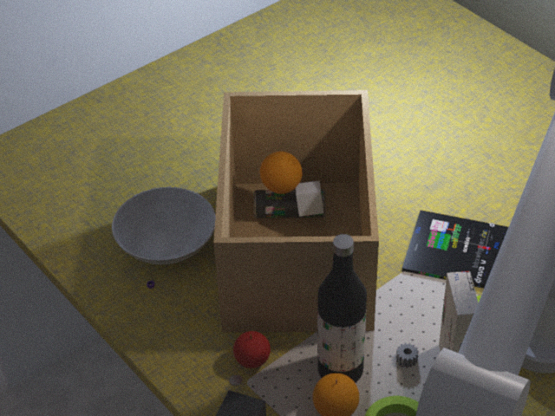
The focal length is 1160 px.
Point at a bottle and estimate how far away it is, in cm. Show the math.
Location: (342, 315)
Edges: (317, 308), (365, 308)
Apparent size = 365 - 317 = 48 px
True size: about 7.3 cm
Distance = focal length * true size / apparent size = 1160 * 7.3 / 48 = 176.4 cm
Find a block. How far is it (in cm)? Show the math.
Location: (309, 198)
Edges: (307, 182), (311, 214)
Apparent size = sqrt((311 - 307)^2 + (214 - 182)^2) = 32 px
True size: about 5.9 cm
Distance = focal length * true size / apparent size = 1160 * 5.9 / 32 = 213.9 cm
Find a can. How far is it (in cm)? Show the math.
Location: (280, 204)
Edges: (289, 192), (289, 217)
Apparent size = 217 - 192 = 25 px
True size: about 4.5 cm
Distance = focal length * true size / apparent size = 1160 * 4.5 / 25 = 208.8 cm
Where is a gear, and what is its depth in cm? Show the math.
Location: (407, 355)
Edges: (405, 366), (408, 343)
Apparent size = sqrt((408 - 405)^2 + (366 - 343)^2) = 23 px
True size: about 3.9 cm
Distance = focal length * true size / apparent size = 1160 * 3.9 / 23 = 196.7 cm
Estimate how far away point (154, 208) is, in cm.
217.4
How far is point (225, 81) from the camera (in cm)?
248.1
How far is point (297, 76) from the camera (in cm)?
248.8
